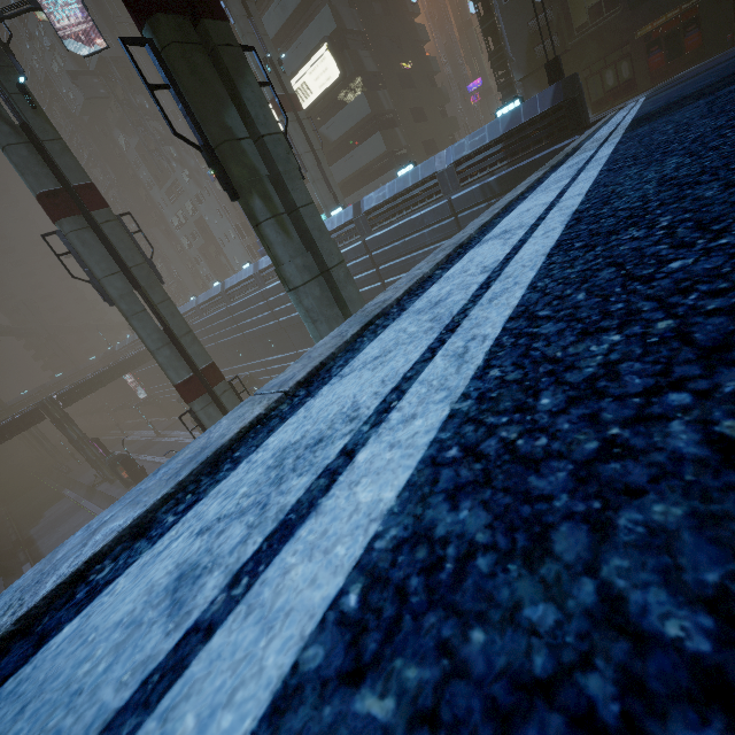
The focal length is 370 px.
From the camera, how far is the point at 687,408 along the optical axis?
560 millimetres

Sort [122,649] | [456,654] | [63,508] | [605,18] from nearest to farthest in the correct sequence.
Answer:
[456,654] → [122,649] → [605,18] → [63,508]

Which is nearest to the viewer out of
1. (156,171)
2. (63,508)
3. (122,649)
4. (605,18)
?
(122,649)

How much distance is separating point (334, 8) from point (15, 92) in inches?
947

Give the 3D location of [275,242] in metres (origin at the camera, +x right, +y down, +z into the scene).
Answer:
(-2.33, -3.14, 9.25)

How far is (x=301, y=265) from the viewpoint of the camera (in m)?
9.60

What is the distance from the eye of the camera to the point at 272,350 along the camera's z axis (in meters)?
34.9

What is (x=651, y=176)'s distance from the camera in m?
1.99

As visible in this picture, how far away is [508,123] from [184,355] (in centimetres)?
1817

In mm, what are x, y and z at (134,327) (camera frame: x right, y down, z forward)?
(-10362, -1765, 16375)

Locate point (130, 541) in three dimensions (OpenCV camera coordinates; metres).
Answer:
(-0.68, 0.50, 1.05)

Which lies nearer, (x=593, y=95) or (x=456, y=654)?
(x=456, y=654)

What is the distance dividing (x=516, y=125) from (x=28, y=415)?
50176mm

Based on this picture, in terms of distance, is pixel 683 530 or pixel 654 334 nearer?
pixel 683 530

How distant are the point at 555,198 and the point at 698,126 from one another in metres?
1.09

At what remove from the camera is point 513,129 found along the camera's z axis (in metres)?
16.1

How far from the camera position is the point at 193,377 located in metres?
17.7

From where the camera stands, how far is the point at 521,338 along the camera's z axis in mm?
1013

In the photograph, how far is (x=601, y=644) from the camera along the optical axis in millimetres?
361

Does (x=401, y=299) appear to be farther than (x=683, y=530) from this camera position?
Yes

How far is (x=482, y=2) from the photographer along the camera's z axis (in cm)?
2344

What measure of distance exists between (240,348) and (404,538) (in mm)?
39597

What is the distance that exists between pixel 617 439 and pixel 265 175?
10275mm
